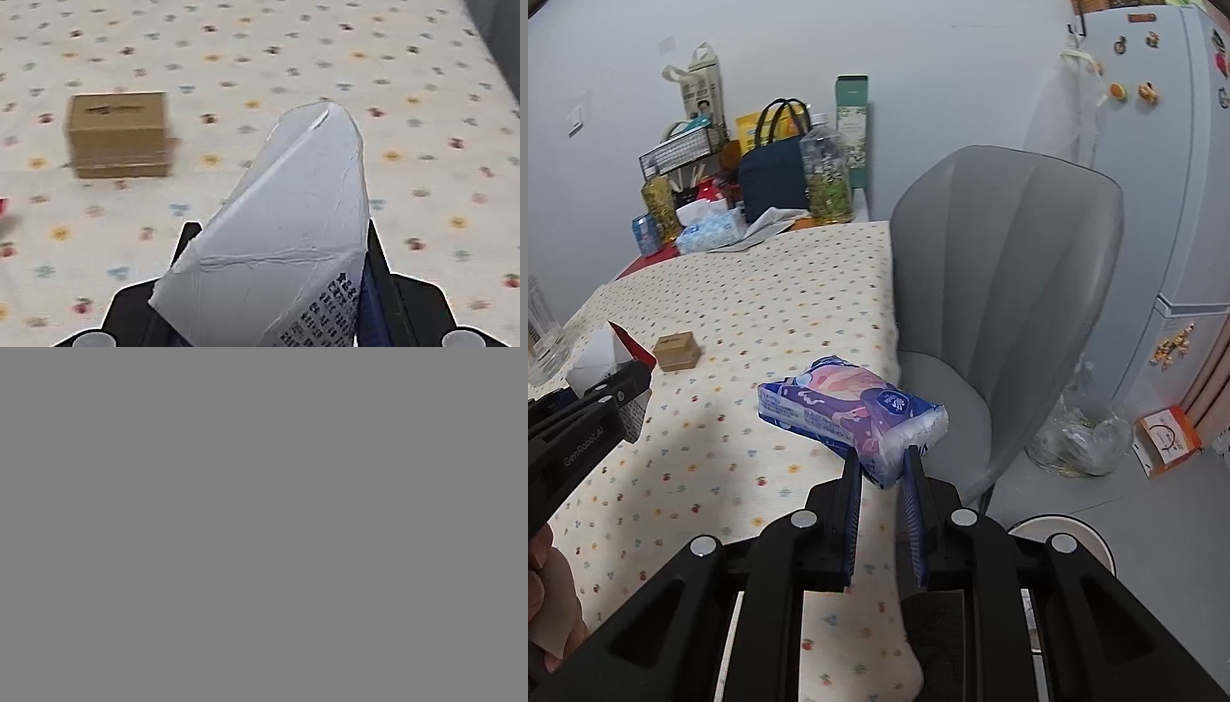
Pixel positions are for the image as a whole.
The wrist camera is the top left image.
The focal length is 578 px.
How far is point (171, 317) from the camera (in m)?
0.082
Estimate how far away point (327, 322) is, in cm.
9.8
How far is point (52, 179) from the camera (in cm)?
26.1
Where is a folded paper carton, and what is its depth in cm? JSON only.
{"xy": [279, 276], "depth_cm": 9.1}
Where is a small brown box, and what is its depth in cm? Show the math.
Pixel: (119, 136)
Edge pixels: (118, 92), (121, 179)
Size in the image = √((121 − 118)² + (179 − 92)²) = 87 px
Physical size ≈ 4.0 cm
Distance from the camera = focal length × physical size ÷ size in the image = 578 × 4.0 ÷ 87 = 26.6 cm
